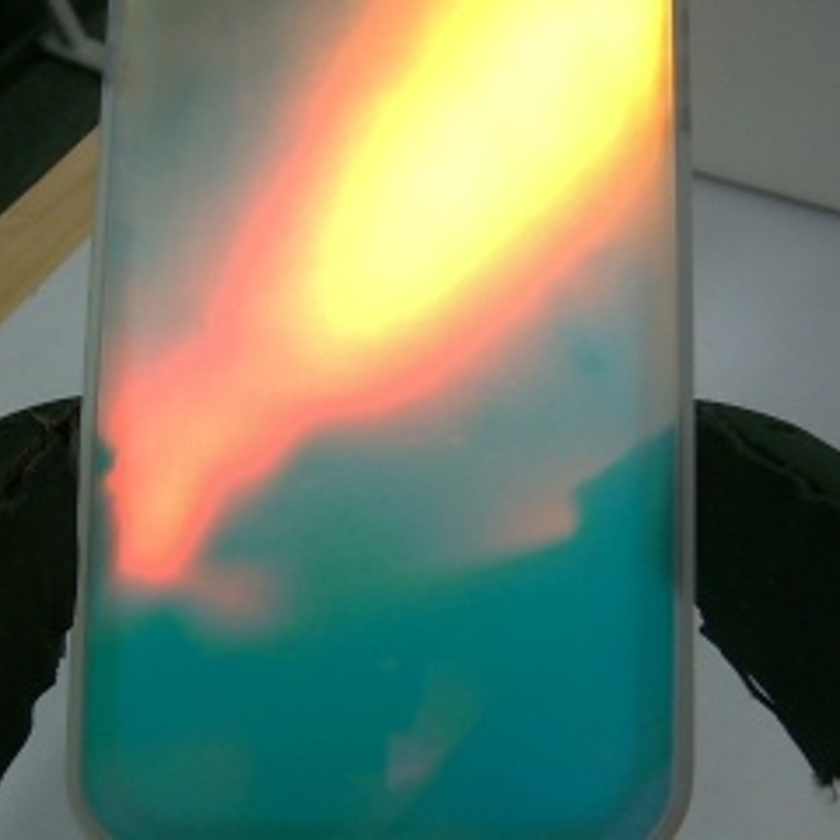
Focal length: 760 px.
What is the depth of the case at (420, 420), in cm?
8.2
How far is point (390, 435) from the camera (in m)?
0.08
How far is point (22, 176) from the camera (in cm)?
156.7
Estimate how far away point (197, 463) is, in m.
0.08
